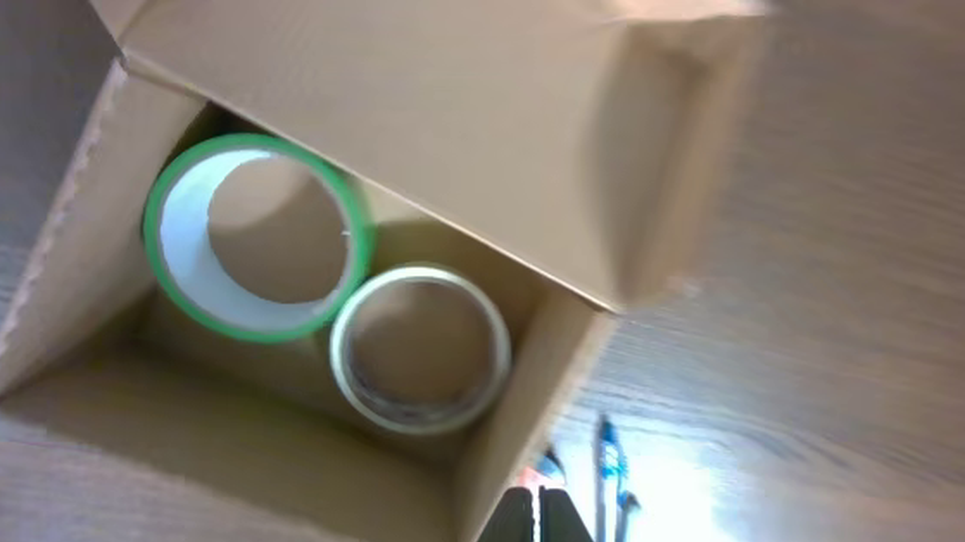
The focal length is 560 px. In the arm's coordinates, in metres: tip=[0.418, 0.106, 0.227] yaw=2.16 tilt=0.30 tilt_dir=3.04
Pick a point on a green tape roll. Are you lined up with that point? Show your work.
Green tape roll: at (251, 318)
Spot straight below the gripper: (463, 294)
Offset right in the picture ≈ -0.105 m
Offset up in the picture ≈ -0.007 m
Picture right, in the arm's axes = (cos(yaw), sin(yaw)) = (cos(2.16), sin(2.16)) = (-0.556, 0.831)
Picture up, in the arm's axes = (-sin(yaw), cos(yaw)) = (-0.831, -0.556)
Move = offset right × picture right + offset up × picture up = -0.105 × (-0.556, 0.831) + (-0.007) × (-0.831, -0.556) = (0.064, -0.083) m
Goal = tip + move = (0.418, 0.106) + (0.064, -0.083) = (0.482, 0.023) m
Length of the move = √(0.064² + (-0.083)²) = 0.105 m
Lined up (within 0.02 m)? 0.105 ≥ 0.02, so no
